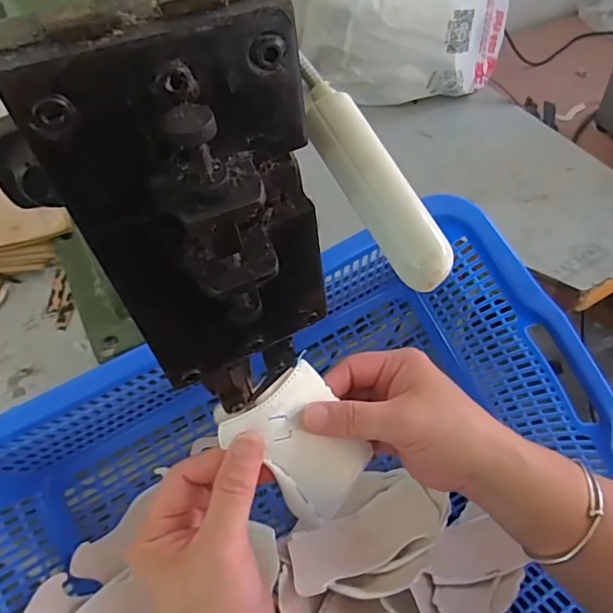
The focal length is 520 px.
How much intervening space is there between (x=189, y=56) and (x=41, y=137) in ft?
0.136

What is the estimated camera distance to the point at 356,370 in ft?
1.046

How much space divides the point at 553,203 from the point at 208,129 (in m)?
0.526

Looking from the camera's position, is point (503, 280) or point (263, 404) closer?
point (263, 404)

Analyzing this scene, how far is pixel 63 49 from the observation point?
12.9cm

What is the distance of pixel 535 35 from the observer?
2.874ft

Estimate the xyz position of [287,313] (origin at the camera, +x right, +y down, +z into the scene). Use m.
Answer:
(-0.007, 0.002, 0.237)

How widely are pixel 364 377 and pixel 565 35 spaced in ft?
2.963

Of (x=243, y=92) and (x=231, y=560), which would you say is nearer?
(x=243, y=92)

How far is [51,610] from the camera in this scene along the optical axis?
19.46 inches

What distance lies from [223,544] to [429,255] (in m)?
0.178

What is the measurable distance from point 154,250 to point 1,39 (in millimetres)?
69

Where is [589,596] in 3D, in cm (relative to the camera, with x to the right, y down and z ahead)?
(17.7, 18.0, 31.1)

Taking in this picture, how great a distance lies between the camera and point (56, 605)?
0.497m

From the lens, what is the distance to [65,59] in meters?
0.127

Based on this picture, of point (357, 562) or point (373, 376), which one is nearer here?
point (373, 376)

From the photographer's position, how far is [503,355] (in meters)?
0.523

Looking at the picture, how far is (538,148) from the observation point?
23.91 inches

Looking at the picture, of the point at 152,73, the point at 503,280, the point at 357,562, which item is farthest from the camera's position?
the point at 357,562

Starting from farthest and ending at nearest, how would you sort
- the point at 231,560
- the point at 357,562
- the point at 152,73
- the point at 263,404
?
the point at 357,562 > the point at 263,404 > the point at 231,560 > the point at 152,73

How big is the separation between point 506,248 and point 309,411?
0.869 ft

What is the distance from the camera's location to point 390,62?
645mm

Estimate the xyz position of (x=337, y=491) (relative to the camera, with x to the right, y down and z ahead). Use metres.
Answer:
(0.021, 0.108, 0.315)
